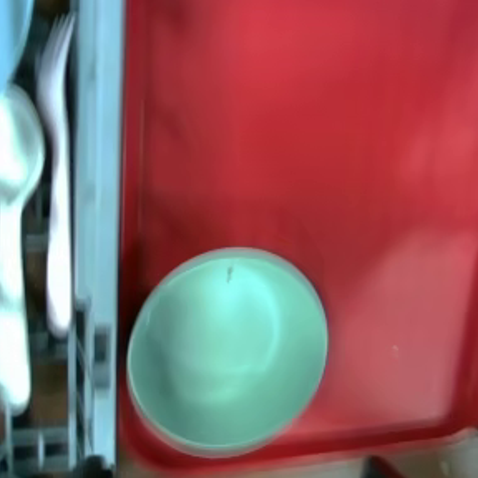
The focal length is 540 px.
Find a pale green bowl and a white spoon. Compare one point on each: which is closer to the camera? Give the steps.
Pale green bowl: at (229, 332), depth ≈ 35.1 cm
White spoon: at (15, 133), depth ≈ 26.1 cm
Compare the depths: 26.1 < 35.1
Closer: white spoon
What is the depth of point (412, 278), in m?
0.39
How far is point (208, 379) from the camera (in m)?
0.35
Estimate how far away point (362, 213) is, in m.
0.36
